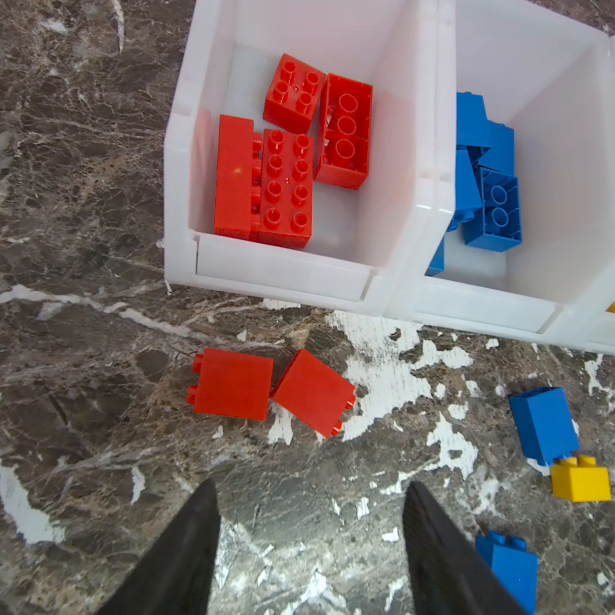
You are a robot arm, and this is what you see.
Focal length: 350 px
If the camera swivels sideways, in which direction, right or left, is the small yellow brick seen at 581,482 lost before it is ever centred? left
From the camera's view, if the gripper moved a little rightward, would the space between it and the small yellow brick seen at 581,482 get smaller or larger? smaller
